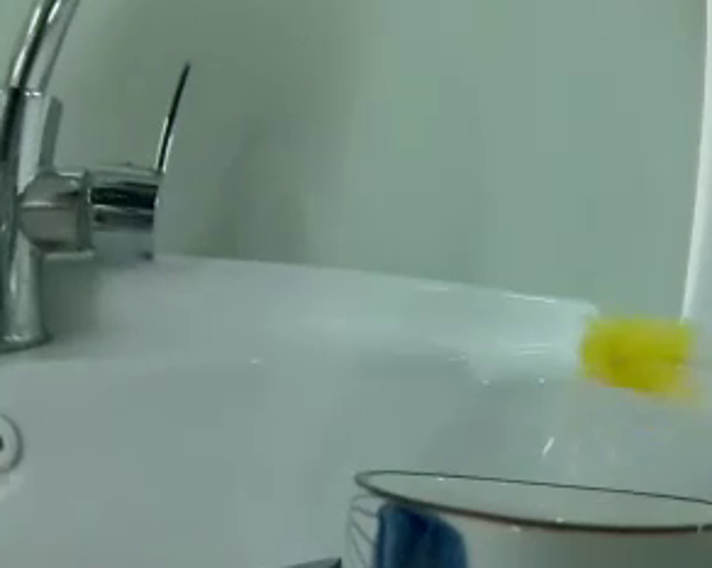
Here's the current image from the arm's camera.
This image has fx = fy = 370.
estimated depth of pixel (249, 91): 38.7 cm
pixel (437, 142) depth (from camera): 46.7 cm
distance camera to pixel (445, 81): 46.8 cm
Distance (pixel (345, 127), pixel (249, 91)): 10.3 cm
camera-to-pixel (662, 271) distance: 70.2 cm
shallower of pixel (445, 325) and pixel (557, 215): pixel (445, 325)
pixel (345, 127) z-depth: 42.4 cm
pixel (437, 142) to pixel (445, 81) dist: 8.5 cm
